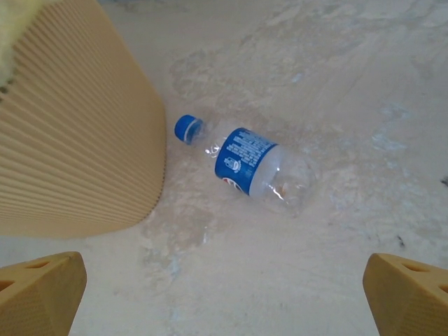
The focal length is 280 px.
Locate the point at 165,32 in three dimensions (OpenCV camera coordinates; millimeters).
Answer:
(-88, -208, 427)

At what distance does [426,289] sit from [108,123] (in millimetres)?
215

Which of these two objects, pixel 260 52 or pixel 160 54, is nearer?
pixel 260 52

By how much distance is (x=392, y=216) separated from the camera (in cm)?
25.1

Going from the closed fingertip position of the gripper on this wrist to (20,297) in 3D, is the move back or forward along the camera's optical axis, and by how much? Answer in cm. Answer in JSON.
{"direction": "back", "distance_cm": 2.7}

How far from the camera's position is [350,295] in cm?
23.7

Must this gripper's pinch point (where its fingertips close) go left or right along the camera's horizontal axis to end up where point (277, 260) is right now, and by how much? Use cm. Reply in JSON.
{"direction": "right", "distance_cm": 5.2}

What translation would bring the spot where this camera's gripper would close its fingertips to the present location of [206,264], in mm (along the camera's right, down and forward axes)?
(-17, 66, 185)

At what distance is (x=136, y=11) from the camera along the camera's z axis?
0.467 meters

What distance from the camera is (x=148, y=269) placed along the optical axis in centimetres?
29.3

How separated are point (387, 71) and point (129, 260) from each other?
0.355 m

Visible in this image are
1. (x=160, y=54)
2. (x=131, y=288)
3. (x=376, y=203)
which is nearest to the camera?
(x=376, y=203)

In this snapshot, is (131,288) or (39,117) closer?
(39,117)

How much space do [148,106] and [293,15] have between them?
0.777 feet

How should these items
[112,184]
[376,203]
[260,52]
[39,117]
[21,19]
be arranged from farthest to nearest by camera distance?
[260,52]
[376,203]
[112,184]
[39,117]
[21,19]

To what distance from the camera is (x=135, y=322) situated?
276 millimetres

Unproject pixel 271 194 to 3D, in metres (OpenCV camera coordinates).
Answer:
(0.043, 0.025, 0.245)

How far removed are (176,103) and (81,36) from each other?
0.596 ft

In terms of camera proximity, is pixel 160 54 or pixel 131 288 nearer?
pixel 131 288

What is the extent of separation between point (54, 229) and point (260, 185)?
0.213m

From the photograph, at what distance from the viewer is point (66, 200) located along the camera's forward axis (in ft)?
0.704

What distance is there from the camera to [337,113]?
303 mm

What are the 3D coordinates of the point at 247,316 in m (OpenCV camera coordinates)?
(0.023, 0.138, 0.252)

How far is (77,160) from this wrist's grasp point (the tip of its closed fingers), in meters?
0.148

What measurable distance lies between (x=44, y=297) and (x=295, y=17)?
406 mm

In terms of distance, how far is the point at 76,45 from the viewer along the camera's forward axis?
183mm

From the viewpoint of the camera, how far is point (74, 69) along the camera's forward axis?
179mm
